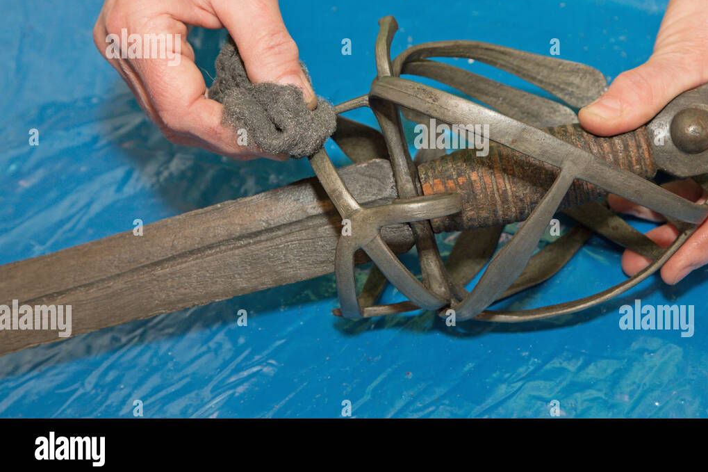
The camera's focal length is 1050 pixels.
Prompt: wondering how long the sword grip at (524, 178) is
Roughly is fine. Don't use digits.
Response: one hundred two millimetres

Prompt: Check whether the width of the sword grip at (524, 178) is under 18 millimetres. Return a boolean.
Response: false

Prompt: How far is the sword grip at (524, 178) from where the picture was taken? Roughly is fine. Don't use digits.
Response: four hundred sixty-three millimetres

